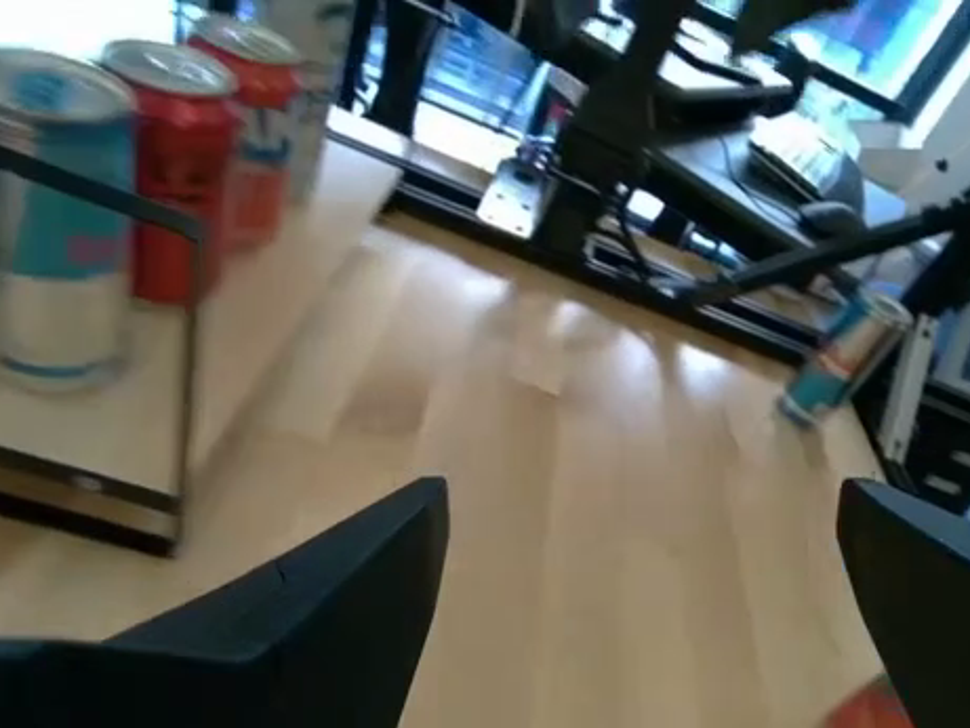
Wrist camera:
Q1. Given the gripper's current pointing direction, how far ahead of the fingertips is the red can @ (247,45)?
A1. 12.1 inches.

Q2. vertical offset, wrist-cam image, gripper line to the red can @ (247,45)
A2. Up: 4.1 inches.

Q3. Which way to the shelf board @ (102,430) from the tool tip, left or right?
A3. Left.

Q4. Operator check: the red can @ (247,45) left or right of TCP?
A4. Left.

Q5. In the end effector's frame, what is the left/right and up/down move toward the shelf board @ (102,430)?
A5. Left: 8.7 inches; down: 2.5 inches.

